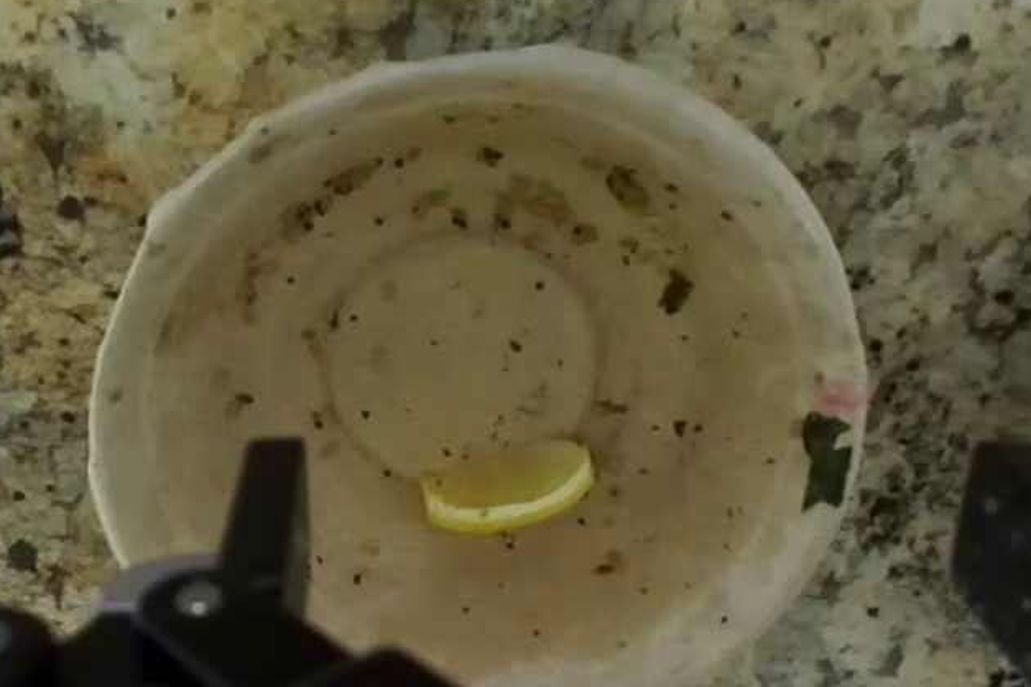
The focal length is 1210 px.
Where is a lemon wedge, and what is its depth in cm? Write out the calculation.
Position in the image: (512, 488)
Edges: (425, 510), (592, 468)
Apparent size = sqrt((592 - 425)**2 + (510 - 468)**2) = 172 px
Physical size ~ 5.4 cm
Distance from the camera = focal length * physical size / apparent size = 1210 * 5.4 / 172 = 38.0 cm
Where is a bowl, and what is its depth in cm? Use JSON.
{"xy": [497, 255], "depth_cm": 35.9}
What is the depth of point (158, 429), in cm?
33.2
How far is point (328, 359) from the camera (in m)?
0.37
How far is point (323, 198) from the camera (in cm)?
33.9
